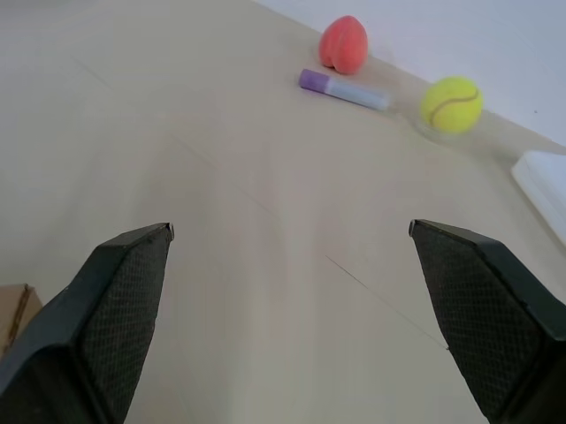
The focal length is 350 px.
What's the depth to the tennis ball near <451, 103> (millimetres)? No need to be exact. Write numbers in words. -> three hundred ninety-one millimetres
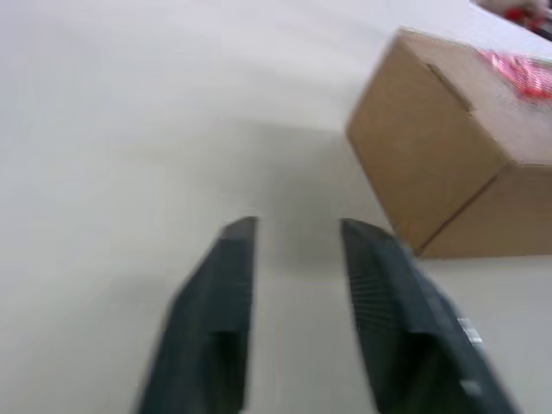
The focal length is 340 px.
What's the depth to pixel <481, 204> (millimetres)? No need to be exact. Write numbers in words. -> one hundred twenty-two millimetres
